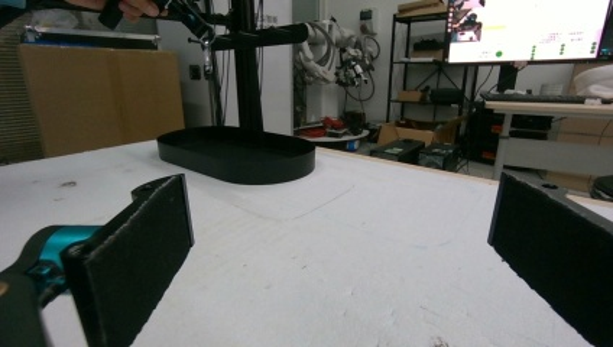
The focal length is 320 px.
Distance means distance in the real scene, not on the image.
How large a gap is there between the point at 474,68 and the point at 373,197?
10.176 feet

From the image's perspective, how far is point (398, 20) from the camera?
10.174 ft

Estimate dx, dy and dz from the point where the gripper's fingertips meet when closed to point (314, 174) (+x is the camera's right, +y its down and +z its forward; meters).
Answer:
(0.003, -0.005, 0.320)

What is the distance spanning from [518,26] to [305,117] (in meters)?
2.34

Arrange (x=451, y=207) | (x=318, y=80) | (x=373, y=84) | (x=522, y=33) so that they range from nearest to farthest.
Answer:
(x=451, y=207) < (x=522, y=33) < (x=318, y=80) < (x=373, y=84)

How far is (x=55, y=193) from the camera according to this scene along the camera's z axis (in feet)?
1.23

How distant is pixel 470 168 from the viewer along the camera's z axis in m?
2.56

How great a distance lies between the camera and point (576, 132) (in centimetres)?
180.2

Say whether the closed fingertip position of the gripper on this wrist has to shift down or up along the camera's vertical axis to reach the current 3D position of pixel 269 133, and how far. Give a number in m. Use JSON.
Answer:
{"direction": "up", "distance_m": 0.075}

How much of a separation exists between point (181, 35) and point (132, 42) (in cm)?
34.8

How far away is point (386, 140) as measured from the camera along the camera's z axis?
2.86m

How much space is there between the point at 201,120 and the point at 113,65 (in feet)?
2.87

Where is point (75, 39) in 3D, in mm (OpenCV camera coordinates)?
(-1521, -881, 2060)

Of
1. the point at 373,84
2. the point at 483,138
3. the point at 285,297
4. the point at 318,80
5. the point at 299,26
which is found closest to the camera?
the point at 285,297

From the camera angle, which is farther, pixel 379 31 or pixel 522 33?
pixel 379 31

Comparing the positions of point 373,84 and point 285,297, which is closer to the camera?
point 285,297

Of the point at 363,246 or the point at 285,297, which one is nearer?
the point at 285,297

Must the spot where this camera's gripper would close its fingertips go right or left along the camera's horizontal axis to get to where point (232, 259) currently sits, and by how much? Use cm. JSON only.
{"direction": "left", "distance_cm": 6.6}

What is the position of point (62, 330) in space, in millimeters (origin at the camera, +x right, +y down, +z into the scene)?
(-137, 89, 176)

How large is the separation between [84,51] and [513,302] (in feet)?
6.62

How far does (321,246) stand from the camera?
25.8cm

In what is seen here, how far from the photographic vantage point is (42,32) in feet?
6.35

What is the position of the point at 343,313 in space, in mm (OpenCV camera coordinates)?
(22, 84, 187)

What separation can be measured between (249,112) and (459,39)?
43.28 inches

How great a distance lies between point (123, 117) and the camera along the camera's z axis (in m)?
1.80

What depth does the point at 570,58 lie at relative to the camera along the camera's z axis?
135.8 cm

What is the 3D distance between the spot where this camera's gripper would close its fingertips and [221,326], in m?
0.12
